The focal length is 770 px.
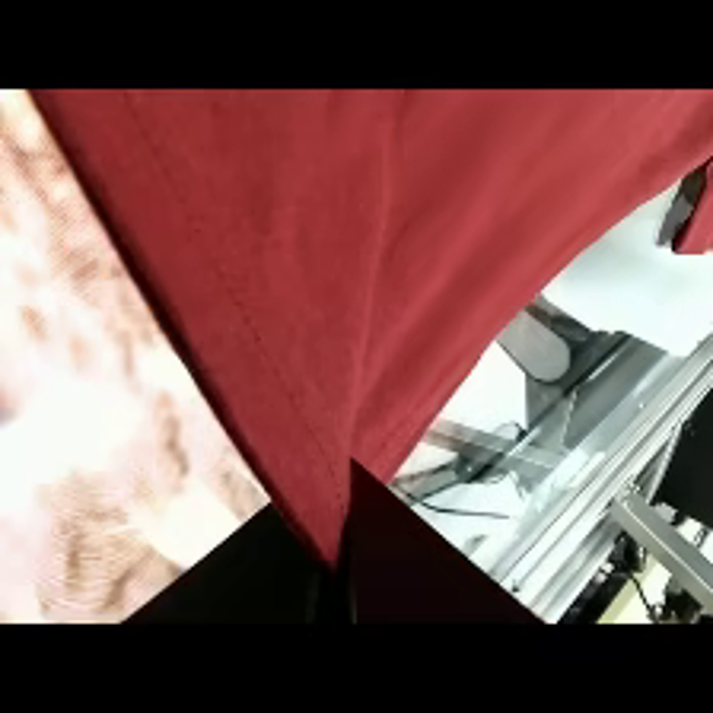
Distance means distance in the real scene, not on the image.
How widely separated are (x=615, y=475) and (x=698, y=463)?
0.158 metres

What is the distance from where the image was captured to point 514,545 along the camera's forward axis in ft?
1.728

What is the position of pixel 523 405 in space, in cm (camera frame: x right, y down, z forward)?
(11.2, 2.2, 44.8)

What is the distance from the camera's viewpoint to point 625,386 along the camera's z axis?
56.1 cm

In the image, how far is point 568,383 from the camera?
0.490m

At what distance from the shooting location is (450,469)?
16.13 inches

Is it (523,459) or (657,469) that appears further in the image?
(657,469)

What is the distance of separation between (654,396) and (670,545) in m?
0.118

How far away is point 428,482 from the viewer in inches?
15.57

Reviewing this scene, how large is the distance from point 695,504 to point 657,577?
8.1 cm

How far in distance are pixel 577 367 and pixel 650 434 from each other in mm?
207

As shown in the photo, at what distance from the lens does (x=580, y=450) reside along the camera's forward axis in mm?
541

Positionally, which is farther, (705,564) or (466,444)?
(705,564)

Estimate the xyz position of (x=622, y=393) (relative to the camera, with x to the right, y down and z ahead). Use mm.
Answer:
(213, 18, 563)

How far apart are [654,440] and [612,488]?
7.3 cm

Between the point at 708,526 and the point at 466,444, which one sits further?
the point at 708,526

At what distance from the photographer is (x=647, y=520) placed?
607 mm

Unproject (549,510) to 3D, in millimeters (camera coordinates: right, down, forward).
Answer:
(155, 102, 546)

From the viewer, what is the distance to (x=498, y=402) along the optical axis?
419mm

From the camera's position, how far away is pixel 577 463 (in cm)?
54.9
